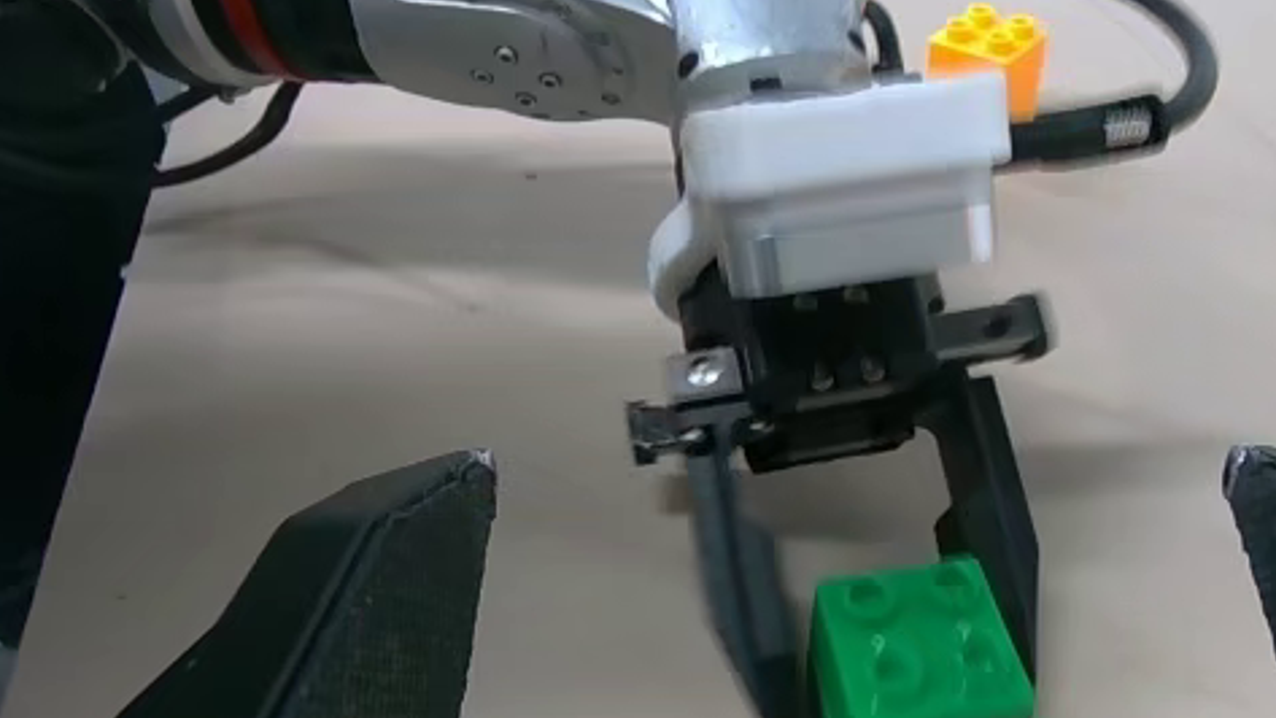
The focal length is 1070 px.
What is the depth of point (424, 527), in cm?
8.3
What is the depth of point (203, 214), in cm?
33.4
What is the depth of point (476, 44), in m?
0.246
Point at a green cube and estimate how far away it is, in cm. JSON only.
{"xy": [921, 686], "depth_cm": 17.8}
